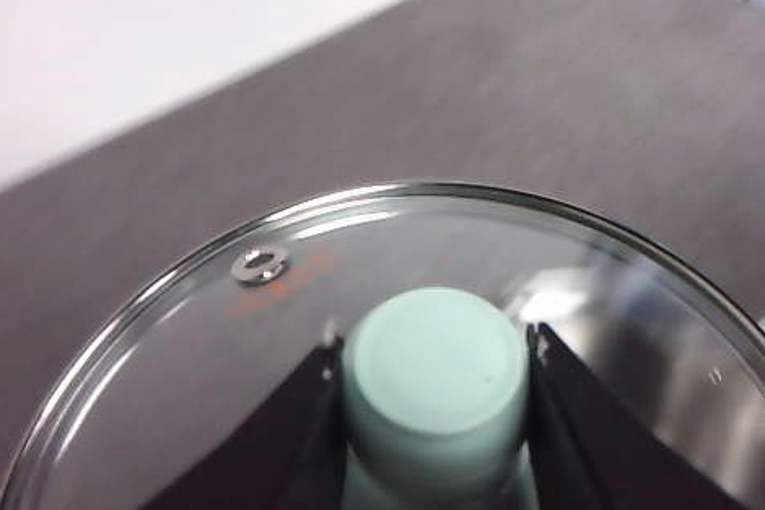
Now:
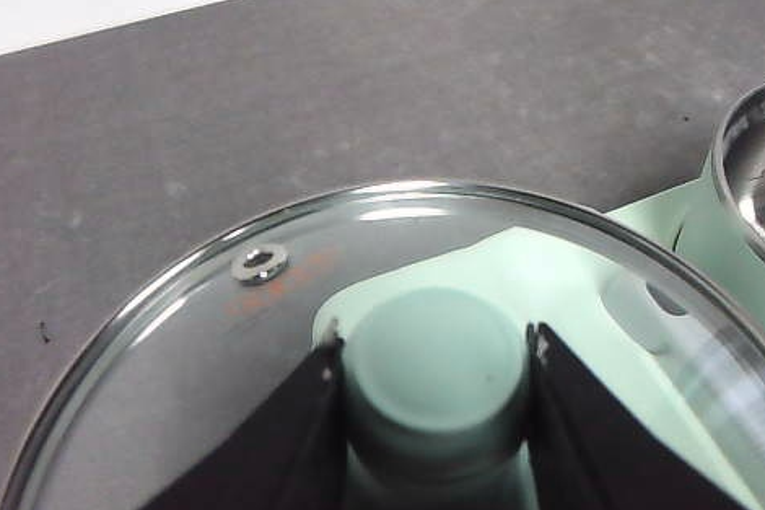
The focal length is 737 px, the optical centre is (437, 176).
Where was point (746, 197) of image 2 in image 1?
hidden
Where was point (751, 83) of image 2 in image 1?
hidden
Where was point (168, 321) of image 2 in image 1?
moved
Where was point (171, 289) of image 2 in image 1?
moved
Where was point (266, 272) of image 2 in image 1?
moved
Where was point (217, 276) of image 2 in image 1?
moved
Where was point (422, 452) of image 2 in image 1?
moved
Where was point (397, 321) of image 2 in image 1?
moved
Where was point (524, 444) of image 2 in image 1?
on the gripper
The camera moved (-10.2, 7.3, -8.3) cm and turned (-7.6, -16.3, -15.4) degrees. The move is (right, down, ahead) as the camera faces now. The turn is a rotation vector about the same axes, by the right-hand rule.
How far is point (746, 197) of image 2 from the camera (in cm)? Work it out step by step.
Match in image 1: hidden, so can't triangulate
Depth ≈ 39.4 cm
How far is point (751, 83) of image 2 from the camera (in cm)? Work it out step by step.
Match in image 1: hidden, so can't triangulate
Depth ≈ 59.1 cm
